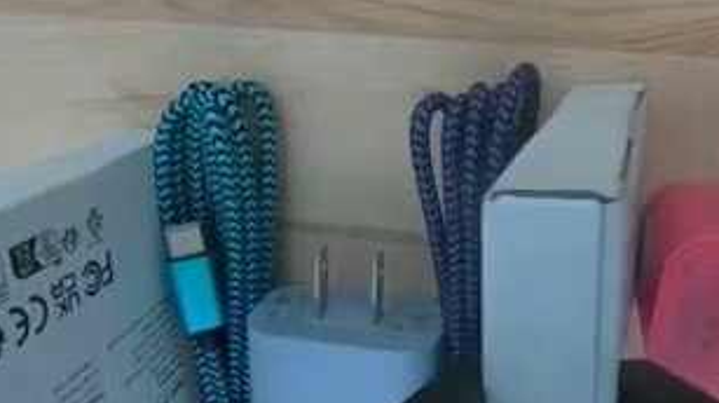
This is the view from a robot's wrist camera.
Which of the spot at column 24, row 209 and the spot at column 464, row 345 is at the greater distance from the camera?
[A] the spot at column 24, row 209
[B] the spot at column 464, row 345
B
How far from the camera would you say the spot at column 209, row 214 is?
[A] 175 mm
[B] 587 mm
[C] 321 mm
A
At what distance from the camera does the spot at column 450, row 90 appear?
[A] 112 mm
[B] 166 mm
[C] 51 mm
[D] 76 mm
B
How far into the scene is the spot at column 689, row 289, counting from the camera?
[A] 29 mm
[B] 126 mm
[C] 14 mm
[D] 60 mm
B
